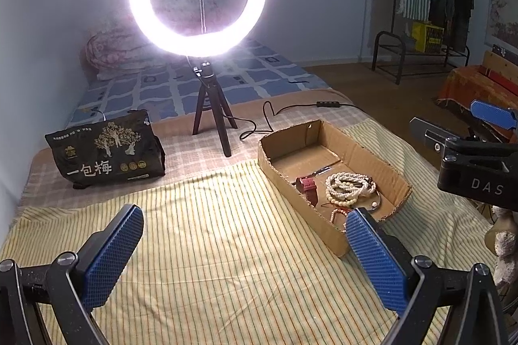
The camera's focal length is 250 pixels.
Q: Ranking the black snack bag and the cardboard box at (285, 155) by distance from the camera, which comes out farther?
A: the cardboard box
